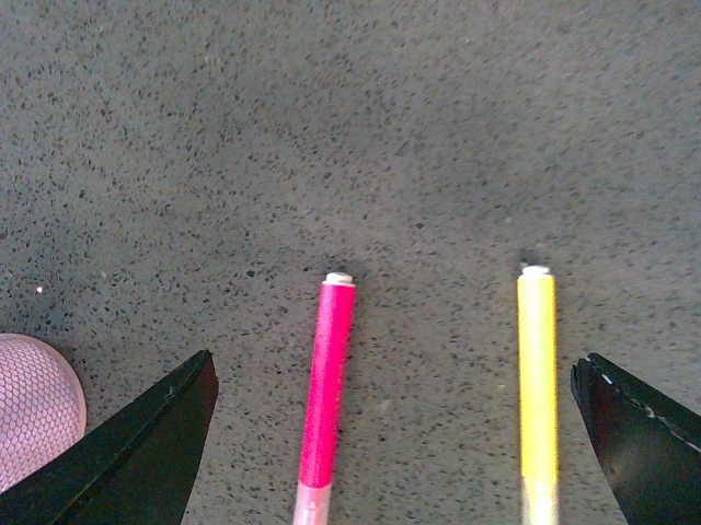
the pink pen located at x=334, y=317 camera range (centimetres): 19.9
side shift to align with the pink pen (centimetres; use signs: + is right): -1.6
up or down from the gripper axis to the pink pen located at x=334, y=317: down
